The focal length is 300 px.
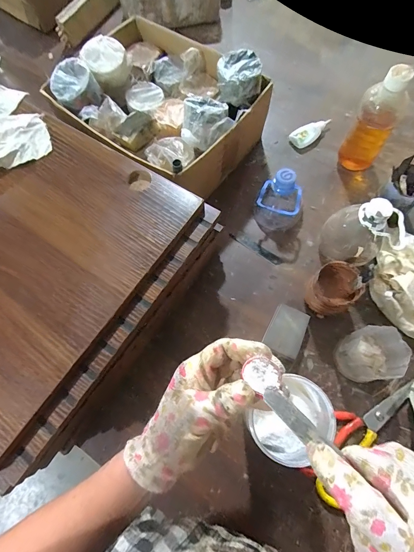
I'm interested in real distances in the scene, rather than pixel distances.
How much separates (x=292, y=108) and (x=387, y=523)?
2.303 feet

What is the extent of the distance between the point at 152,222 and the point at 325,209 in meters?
0.322

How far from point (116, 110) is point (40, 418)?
1.482 feet

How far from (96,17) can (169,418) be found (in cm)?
90.6

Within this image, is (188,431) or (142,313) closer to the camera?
(188,431)

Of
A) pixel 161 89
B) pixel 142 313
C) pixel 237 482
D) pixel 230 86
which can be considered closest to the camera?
pixel 142 313

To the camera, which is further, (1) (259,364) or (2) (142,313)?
(2) (142,313)

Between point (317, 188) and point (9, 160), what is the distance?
0.497m

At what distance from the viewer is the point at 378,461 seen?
18.6cm

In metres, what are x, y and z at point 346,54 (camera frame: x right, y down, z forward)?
(0.310, -0.493, 0.672)

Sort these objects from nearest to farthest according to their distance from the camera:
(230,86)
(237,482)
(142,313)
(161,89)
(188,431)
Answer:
1. (188,431)
2. (142,313)
3. (237,482)
4. (230,86)
5. (161,89)

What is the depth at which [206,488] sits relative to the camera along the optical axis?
39.6cm

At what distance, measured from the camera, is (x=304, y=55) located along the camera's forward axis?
68.5cm

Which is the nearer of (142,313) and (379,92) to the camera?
(142,313)

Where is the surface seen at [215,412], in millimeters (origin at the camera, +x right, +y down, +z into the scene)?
(7, 112, 246)

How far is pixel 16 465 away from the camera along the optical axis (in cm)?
30.0

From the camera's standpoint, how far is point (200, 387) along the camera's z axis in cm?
26.9

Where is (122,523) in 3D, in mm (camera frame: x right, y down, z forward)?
(-74, 216, 263)

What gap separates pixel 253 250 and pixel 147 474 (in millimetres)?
362

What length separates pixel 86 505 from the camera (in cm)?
26.0

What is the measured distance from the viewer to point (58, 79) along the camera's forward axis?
1.593 feet

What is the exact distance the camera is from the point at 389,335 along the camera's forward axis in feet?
1.261

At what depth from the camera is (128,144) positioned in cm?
47.4
